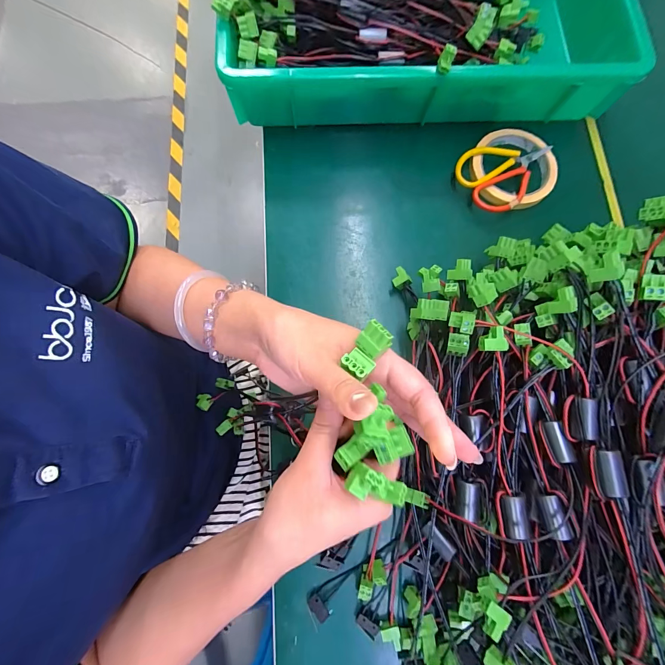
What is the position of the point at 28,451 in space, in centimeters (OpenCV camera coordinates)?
(-16.3, 6.4, 17.9)

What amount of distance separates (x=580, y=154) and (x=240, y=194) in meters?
1.291

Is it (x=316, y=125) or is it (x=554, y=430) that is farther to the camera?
(x=316, y=125)

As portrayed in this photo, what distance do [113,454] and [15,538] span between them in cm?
5.6

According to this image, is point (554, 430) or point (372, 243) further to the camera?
point (372, 243)

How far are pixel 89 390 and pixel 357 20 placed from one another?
402 mm

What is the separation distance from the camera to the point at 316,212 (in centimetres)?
37.3

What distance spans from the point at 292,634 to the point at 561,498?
9.66 inches

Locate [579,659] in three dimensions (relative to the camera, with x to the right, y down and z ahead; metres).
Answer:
(0.159, 0.211, 0.214)

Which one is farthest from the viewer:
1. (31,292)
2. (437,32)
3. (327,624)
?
(437,32)

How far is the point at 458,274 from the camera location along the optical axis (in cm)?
28.7

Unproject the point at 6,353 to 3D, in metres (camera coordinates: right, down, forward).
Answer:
(-0.168, 0.011, 0.172)

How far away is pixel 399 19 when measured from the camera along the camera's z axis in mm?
334

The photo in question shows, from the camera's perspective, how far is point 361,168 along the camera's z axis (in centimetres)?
38.5

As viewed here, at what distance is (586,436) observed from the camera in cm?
22.3

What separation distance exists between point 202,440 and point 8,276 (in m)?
0.280

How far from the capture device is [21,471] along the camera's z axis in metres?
0.175

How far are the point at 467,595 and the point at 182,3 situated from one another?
2634 millimetres

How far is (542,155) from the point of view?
38.2 cm

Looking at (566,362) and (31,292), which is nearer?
(31,292)

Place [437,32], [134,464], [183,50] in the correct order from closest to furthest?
[134,464]
[437,32]
[183,50]

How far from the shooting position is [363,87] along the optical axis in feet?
1.096

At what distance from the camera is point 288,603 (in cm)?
28.7
